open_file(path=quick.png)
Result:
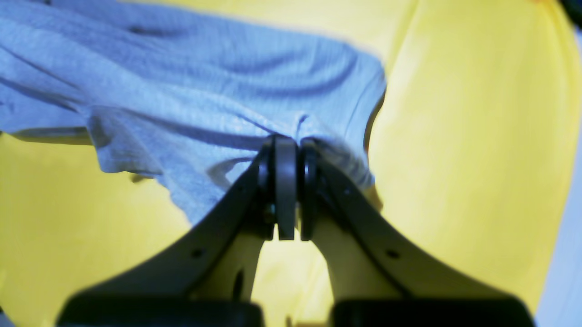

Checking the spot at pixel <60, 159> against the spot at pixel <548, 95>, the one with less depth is the spot at pixel <548, 95>.
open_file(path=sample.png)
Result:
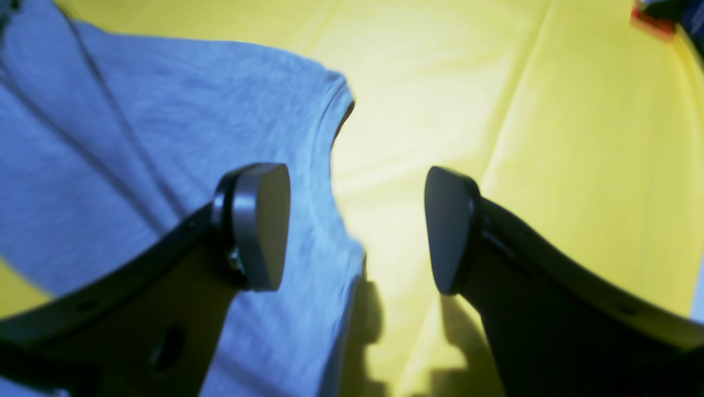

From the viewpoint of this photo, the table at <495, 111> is 32 cm away.
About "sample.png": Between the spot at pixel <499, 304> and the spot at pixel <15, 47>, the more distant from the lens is the spot at pixel <15, 47>.
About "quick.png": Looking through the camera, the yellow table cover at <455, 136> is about 29 cm away.
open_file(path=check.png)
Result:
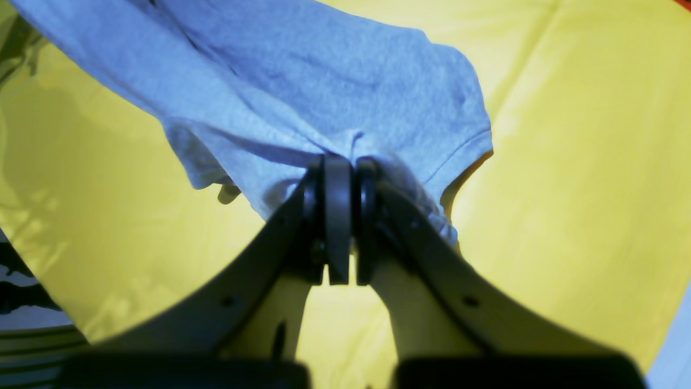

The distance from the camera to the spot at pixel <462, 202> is 31 cm.
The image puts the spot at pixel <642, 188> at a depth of 29 cm.
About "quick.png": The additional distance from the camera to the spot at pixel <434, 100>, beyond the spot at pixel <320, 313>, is 4 cm.
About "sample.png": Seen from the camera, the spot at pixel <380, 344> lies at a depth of 25 cm.
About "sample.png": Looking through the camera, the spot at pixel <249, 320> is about 26 cm away.
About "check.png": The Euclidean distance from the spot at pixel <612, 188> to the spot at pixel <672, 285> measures 9 cm.
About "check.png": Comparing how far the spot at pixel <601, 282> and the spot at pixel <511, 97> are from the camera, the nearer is the spot at pixel <601, 282>.
